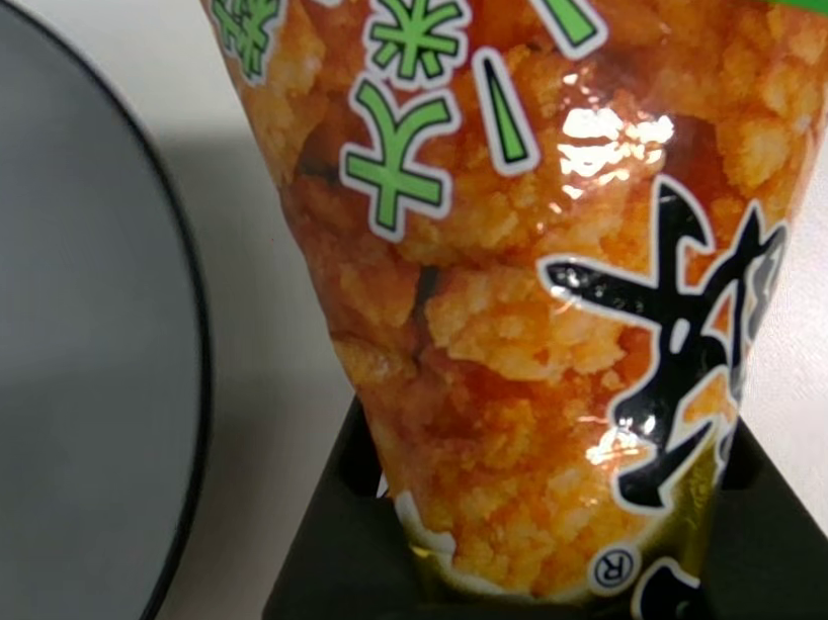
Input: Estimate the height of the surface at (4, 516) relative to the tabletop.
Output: About 0mm
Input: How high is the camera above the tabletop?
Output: About 174mm
